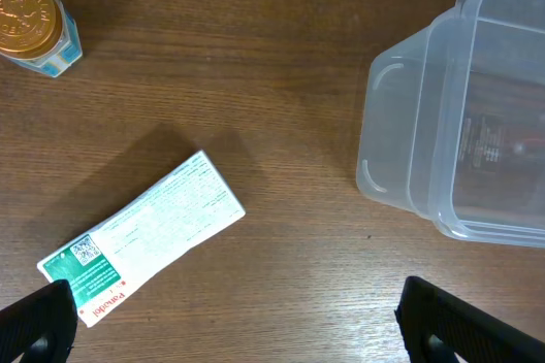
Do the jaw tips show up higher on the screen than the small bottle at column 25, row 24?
no
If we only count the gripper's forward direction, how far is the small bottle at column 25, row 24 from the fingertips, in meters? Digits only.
0.110
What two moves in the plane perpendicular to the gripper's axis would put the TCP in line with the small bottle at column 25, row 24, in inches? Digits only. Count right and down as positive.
-4.2, -2.7
